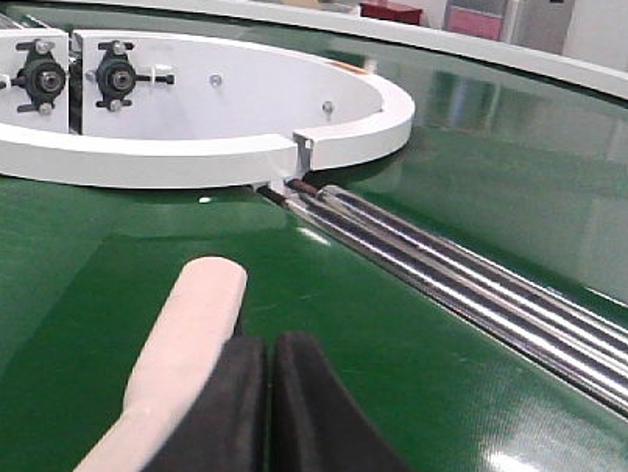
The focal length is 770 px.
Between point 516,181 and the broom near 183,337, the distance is 23 inches.
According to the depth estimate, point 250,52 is 47 inches from the camera.
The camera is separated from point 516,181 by 34 inches.
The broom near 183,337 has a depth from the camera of 14 inches.
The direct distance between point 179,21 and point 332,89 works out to 25 inches.
